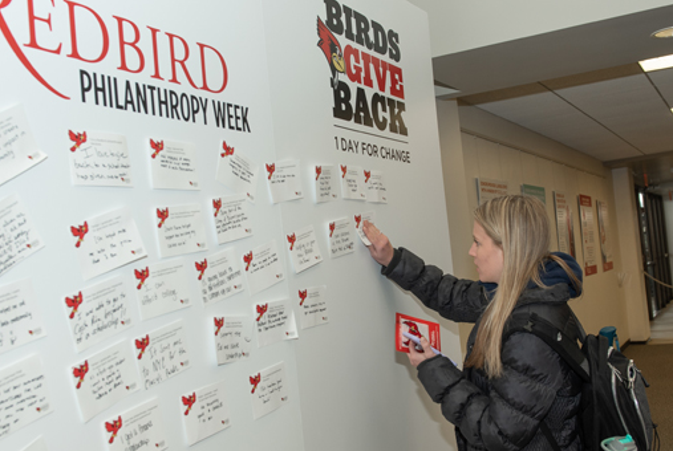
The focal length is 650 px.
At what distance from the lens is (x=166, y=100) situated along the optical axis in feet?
4.46

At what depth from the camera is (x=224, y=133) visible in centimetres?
151

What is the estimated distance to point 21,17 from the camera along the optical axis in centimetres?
108

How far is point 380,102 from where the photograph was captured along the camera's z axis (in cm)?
222

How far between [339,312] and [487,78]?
2485 mm

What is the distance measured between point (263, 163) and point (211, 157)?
0.65 feet

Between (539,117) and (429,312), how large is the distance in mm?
3930

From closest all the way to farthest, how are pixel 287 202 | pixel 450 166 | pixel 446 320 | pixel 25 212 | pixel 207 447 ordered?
1. pixel 25 212
2. pixel 207 447
3. pixel 287 202
4. pixel 446 320
5. pixel 450 166

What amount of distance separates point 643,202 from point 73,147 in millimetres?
13200

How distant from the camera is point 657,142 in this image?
782cm

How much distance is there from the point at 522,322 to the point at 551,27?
6.61ft

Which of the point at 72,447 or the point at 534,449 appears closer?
the point at 72,447

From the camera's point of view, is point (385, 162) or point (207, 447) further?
point (385, 162)

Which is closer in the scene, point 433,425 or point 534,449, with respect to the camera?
point 534,449

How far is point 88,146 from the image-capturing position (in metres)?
1.17

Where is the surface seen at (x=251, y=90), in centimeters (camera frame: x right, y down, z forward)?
(-21, -34, 162)

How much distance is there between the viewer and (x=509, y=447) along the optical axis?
1.63 meters

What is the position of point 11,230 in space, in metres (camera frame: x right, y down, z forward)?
(-0.51, 0.01, 1.01)

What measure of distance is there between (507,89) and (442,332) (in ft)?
9.55

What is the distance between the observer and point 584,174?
8.24 m

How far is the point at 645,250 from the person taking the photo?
12.2 meters

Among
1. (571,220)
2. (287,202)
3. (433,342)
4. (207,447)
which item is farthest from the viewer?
(571,220)

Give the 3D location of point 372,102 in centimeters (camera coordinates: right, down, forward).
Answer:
(12, -41, 217)
